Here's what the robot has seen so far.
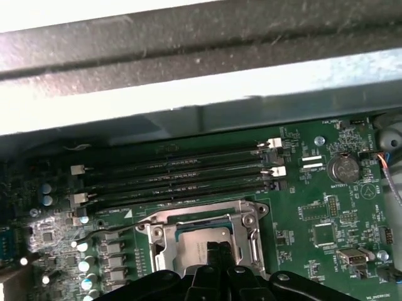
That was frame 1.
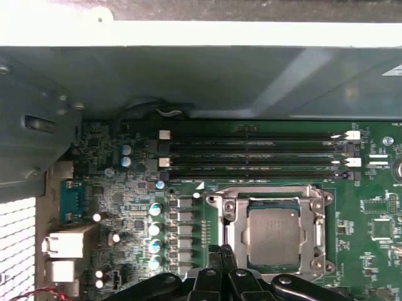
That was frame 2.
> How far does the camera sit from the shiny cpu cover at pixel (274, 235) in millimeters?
190 millimetres.
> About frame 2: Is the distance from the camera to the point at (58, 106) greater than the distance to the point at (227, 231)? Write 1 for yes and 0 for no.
0
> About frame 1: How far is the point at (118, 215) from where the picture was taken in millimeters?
193 millimetres.
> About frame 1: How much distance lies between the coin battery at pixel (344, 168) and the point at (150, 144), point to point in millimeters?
149 millimetres.
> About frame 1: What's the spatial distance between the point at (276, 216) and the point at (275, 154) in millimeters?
52 millimetres.
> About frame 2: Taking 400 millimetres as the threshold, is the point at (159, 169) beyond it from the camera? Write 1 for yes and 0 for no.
0
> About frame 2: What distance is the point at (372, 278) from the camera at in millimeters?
200 millimetres.
